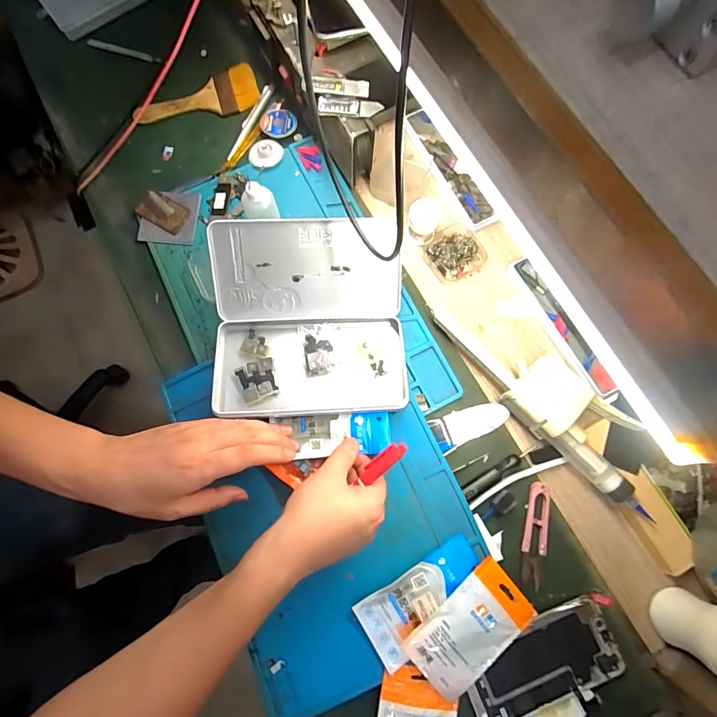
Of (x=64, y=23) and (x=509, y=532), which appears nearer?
(x=509, y=532)

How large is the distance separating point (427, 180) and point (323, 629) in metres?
0.493

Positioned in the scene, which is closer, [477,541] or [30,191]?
[477,541]

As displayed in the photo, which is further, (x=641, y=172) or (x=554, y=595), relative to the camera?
(x=554, y=595)

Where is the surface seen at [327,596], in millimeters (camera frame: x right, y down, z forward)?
(-30, 227, 371)

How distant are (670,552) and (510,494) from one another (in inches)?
5.97

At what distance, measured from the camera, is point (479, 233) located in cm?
46.9

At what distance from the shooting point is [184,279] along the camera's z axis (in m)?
0.454

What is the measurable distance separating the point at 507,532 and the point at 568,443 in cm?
10.7

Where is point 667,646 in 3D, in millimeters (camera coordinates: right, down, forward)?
(293, 273, 369)

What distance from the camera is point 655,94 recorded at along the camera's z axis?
15.9 cm

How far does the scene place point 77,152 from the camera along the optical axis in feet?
1.610

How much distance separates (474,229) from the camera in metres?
0.465

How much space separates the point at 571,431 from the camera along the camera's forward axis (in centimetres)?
37.7

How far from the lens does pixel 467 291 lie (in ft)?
1.480

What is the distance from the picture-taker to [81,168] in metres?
0.485

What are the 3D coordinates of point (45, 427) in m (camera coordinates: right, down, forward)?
(-0.249, 0.055, 0.310)

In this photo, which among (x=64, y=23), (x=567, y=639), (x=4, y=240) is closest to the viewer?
(x=567, y=639)

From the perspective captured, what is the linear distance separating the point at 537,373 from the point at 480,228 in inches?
7.44

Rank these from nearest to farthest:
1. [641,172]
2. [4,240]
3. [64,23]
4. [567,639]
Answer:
[641,172] → [567,639] → [64,23] → [4,240]

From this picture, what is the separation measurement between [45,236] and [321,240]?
137.0cm

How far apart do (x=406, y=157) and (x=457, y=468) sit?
0.384 m

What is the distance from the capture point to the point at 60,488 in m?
0.303
